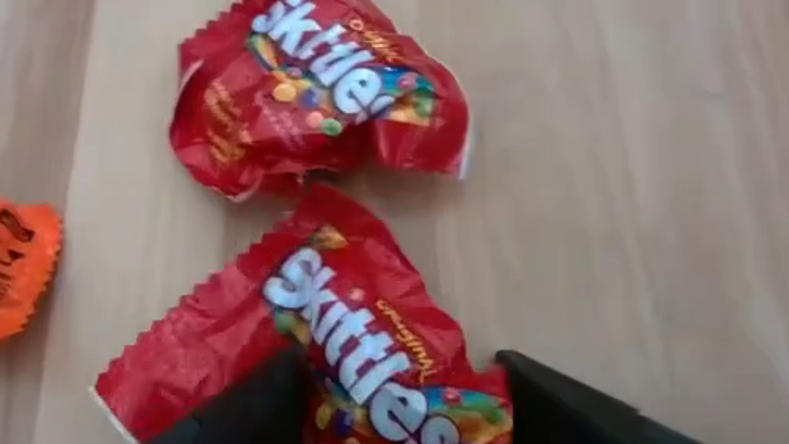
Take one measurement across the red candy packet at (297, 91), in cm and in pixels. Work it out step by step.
Real size ~ 5.7 cm
Edges: (177, 104), (450, 75)
Size in pixels = sqrt((450 - 177)**2 + (104 - 75)**2) = 275 px
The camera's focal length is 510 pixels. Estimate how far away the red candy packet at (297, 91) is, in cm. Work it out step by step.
Depth = focal length * real size / size in pixels = 510 * 5.7 / 275 = 10.6 cm
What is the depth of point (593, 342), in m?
0.097
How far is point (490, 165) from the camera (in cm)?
10.7
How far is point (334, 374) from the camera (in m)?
0.085
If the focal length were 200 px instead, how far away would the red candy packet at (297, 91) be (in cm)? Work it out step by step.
Depth = focal length * real size / size in pixels = 200 * 5.7 / 275 = 4.1 cm
